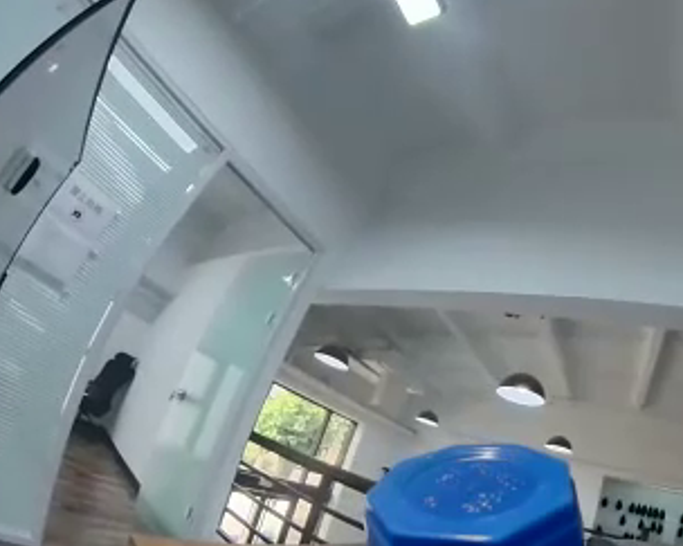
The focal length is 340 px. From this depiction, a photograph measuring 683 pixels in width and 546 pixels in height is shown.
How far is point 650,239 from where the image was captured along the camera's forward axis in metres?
1.33

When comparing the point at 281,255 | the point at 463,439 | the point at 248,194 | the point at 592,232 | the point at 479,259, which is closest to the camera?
the point at 592,232

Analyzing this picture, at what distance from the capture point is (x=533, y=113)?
2.41 m

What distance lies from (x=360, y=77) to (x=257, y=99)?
92.2cm

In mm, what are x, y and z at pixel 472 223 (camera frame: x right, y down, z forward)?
(863, -370, 2259)

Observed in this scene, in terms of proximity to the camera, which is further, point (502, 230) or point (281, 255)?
point (281, 255)

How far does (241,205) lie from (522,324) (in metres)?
4.01

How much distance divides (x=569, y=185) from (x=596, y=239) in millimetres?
568

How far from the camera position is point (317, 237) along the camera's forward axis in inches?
111.48

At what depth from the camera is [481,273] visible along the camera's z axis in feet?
6.25

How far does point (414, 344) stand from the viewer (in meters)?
6.77

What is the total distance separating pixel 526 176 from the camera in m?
2.25

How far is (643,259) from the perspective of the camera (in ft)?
4.21

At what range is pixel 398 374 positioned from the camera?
6000 millimetres

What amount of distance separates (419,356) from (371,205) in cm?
471.9

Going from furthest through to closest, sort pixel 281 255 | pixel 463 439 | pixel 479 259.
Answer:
pixel 463 439 > pixel 281 255 > pixel 479 259

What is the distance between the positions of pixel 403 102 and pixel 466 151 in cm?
67.6

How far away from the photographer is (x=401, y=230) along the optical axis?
272.3 cm

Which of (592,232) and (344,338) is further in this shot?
(344,338)

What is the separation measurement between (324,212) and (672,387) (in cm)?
592.8

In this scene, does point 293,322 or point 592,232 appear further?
point 293,322

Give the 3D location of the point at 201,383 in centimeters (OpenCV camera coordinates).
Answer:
(-114.6, 79.9, 272.6)

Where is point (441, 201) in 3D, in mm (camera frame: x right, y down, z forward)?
(741, -585, 2655)
